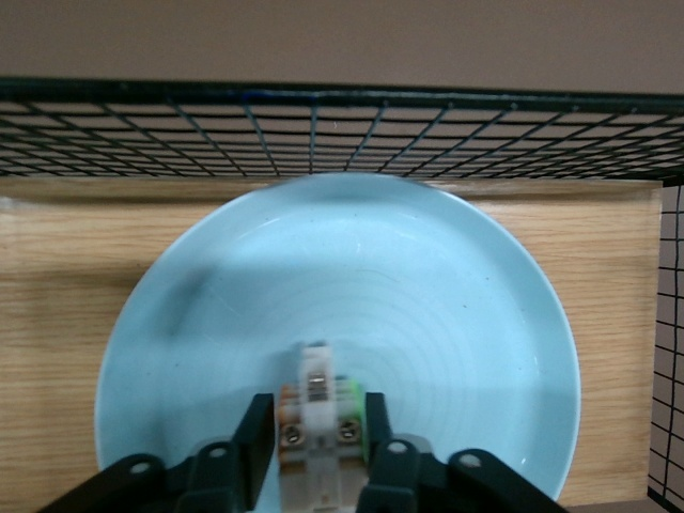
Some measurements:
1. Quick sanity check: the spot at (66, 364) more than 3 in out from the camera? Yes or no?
Yes.
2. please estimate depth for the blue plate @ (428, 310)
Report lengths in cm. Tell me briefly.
The z-distance from the camera to the blue plate @ (428, 310) is 17.4 cm.
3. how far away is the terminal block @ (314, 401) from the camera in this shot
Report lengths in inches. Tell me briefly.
Relative to the camera, the terminal block @ (314, 401) sits at a depth of 5.5 in.
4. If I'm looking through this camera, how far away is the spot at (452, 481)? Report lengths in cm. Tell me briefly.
The z-distance from the camera to the spot at (452, 481) is 10.6 cm.
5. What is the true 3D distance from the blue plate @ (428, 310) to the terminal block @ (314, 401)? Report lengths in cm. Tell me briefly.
The terminal block @ (314, 401) lies at a distance from the blue plate @ (428, 310) of about 6.2 cm.
